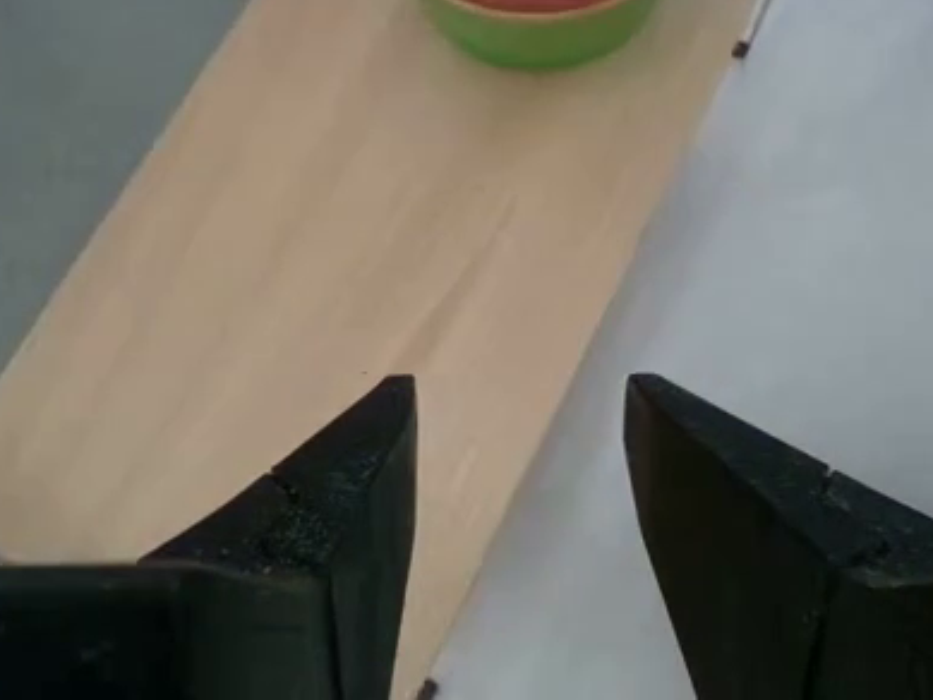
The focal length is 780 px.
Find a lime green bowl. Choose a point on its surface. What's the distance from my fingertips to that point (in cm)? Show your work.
Where the fingertips would meet: pixel (523, 411), depth ~ 11.0 cm
Lime green bowl: pixel (516, 39), depth ~ 28.4 cm
Ahead = object depth - fingertip depth = 28.4 - 11.0 = 17.4 cm
Right of the fingertips ~ 1.4 cm
Down from the fingertips ~ -10.6 cm
Straight-line distance = sqrt(ahead**2 + right**2 + down**2) = sqrt(17.4**2 + 1.4**2 + (-10.6)**2) = 20.4 cm
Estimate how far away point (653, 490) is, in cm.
9.4
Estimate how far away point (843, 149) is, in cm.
45.8
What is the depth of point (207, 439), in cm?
29.1
